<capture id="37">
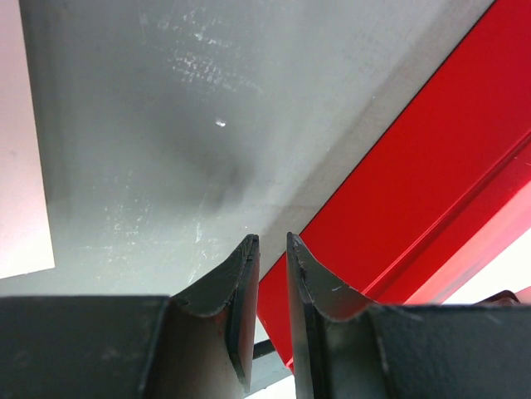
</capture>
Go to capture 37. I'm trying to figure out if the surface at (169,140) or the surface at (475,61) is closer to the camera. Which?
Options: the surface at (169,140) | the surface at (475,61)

the surface at (169,140)

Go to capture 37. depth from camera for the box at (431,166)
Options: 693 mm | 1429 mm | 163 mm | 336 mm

163 mm

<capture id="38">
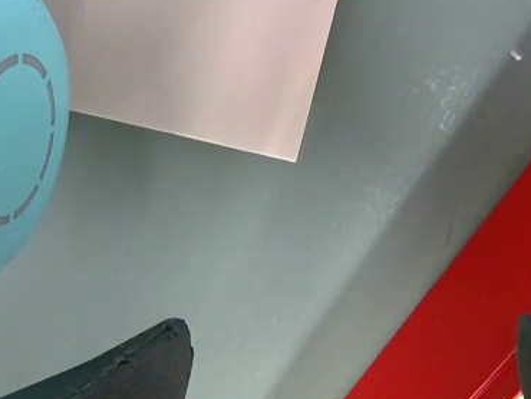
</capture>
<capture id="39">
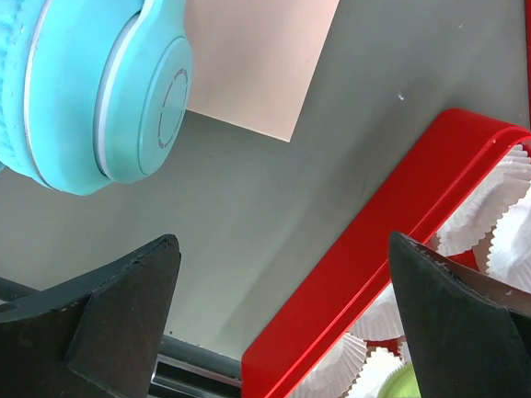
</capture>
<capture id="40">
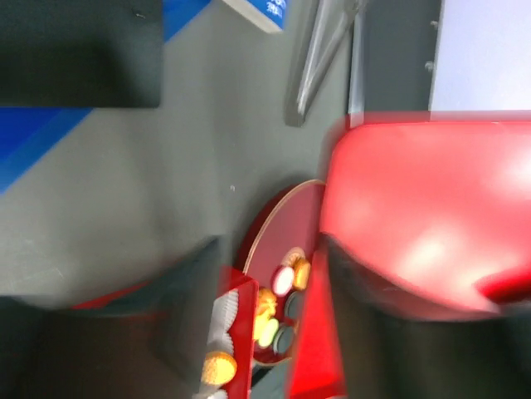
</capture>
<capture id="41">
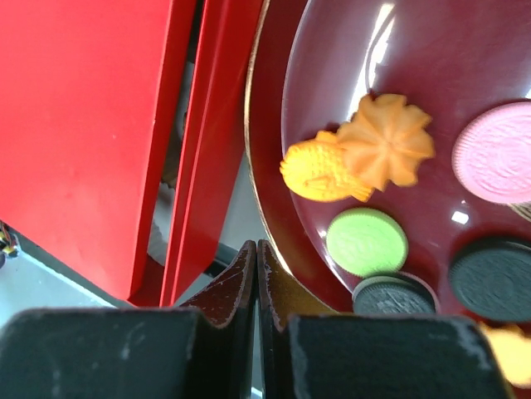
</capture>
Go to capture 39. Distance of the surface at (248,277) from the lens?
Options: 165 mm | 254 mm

254 mm

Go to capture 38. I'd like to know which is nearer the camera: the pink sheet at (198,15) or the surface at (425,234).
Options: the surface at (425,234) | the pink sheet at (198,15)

the pink sheet at (198,15)

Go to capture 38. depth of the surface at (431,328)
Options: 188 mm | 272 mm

188 mm

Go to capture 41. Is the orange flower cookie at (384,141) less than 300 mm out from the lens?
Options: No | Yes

Yes

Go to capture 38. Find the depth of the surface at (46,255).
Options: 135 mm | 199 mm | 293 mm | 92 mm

199 mm

